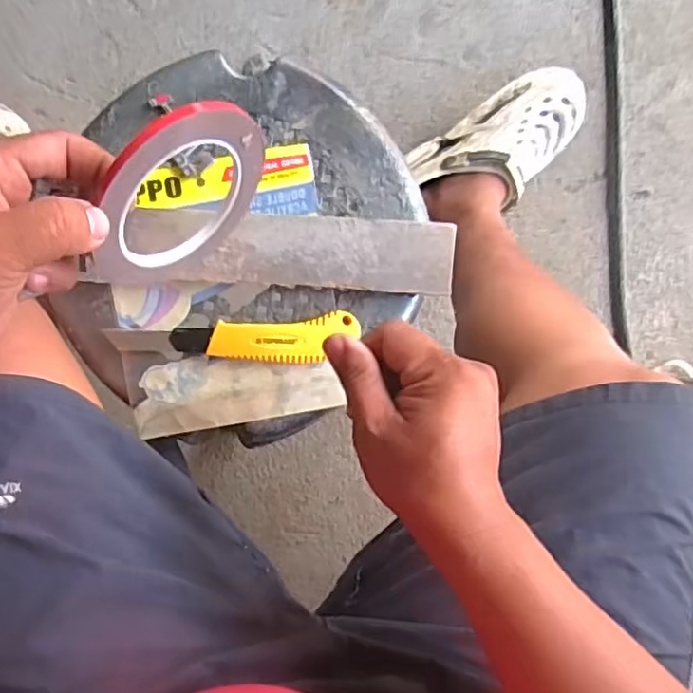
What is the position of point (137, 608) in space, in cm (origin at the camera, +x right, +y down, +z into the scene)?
(-13.9, 17.3, 38.7)

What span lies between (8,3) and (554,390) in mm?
915

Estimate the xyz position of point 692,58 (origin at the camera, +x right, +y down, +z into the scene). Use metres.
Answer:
(0.475, -0.403, 1.040)

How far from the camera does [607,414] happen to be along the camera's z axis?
1.627 ft

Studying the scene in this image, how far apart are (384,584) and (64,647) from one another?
0.244 metres

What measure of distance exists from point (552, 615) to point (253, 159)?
28.9 centimetres

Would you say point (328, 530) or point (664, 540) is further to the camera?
point (328, 530)

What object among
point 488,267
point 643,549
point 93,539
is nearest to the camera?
point 93,539

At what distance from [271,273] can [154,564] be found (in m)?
0.236

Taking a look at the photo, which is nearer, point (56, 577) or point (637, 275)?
point (56, 577)

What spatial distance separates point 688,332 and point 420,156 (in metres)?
0.474

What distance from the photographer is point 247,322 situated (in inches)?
20.40

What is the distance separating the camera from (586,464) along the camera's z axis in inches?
18.82

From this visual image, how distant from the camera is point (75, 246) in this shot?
0.276m

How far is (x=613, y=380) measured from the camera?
517mm

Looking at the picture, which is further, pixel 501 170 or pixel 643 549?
pixel 501 170

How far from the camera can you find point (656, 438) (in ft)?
1.572

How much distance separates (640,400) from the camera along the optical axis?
1.636 ft

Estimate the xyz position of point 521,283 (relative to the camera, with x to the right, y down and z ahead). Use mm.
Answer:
(169, -60, 694)

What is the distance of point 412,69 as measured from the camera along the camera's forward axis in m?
0.983

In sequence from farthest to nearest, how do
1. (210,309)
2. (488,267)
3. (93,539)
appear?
(488,267) > (210,309) > (93,539)

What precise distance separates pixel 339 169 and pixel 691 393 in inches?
12.28

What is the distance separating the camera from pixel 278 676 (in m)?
0.402
